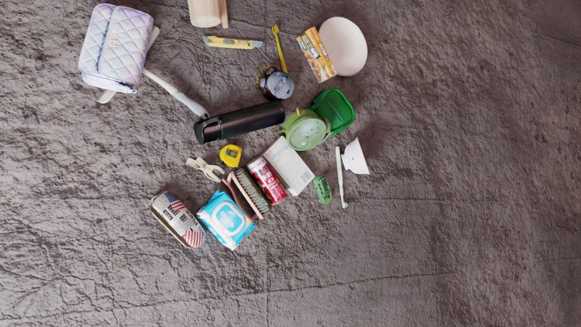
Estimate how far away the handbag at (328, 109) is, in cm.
125.0
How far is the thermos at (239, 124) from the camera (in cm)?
109.9
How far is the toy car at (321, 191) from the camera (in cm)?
122.2
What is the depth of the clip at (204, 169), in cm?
106.6
